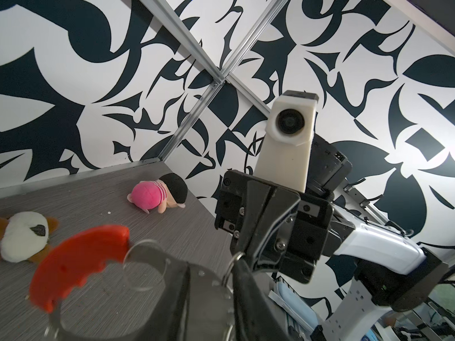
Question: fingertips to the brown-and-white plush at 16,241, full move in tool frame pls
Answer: Left: 285 mm, down: 136 mm and forward: 146 mm

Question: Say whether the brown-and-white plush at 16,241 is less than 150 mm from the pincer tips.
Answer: No

